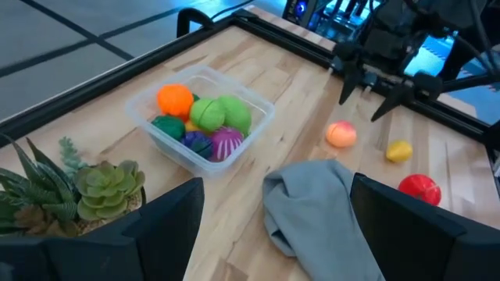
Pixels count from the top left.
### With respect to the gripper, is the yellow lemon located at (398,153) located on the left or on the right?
Right.

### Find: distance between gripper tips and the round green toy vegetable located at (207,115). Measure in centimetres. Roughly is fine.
About 27 cm.

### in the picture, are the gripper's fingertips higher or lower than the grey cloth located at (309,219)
Higher.

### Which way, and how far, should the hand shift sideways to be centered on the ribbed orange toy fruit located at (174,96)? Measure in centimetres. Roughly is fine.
Left: 12 cm.

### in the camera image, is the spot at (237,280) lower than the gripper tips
Yes.

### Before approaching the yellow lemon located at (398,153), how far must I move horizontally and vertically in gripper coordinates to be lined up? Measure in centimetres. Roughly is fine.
Right: 26 cm / down: 12 cm.

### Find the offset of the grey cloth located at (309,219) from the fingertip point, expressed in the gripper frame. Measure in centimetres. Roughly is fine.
Right: 6 cm / down: 14 cm / forward: 17 cm.

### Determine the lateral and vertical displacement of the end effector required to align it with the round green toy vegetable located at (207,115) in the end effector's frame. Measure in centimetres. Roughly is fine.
Left: 8 cm / down: 3 cm.

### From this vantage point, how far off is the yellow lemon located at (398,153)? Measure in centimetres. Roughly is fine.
About 47 cm.

